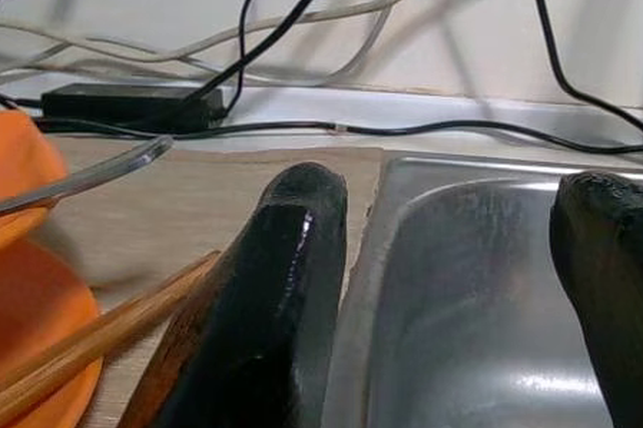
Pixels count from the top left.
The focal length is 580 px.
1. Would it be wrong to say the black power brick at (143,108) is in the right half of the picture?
yes
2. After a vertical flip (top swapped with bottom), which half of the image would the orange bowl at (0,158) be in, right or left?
left
